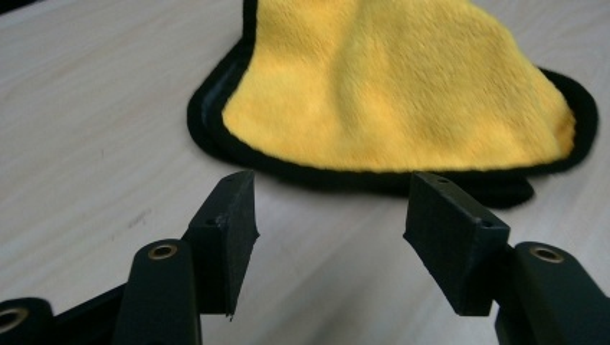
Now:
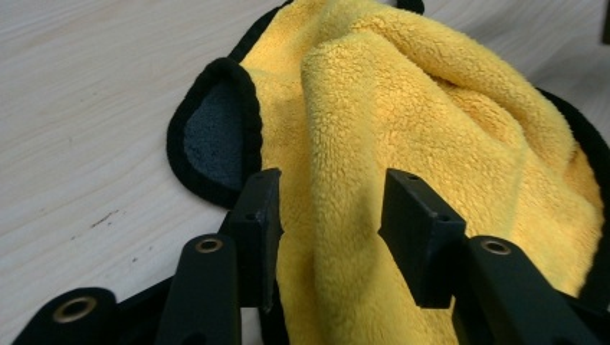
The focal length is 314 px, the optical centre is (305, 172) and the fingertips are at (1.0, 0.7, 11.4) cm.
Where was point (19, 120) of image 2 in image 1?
[56, 139]
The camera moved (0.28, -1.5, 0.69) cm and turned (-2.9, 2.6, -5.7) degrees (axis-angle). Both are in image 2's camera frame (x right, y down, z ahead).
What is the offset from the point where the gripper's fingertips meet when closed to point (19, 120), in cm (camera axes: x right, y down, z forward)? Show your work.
Same point in image 1: (56, 139)
Lens distortion: small
Without the rotation = (56, 139) rotated by (2.9, -2.6, 5.7) degrees = (35, 95)
Shift in y = 95 - 120 = -25 px
Pixels from centre = 95 - 172 = -77 px
Depth = (focal length × move down - pixels from centre × move ahead) / shift = (314 × (-1.5) - (-77) × 0.69) / (-25) = (-471 - (-53.13)) / (-25) = -417.87 / (-25) = 16.7 cm
Right of the camera ≈ -15.4 cm
Down from the camera ≈ -2.8 cm
Offset = (right, down, depth) - fingertips = (-15.4, -2.8, 16.7) - (1.0, 0.7, 11.4) = (-16.4, -3.5, 5.3) cm
Between the fingers? no
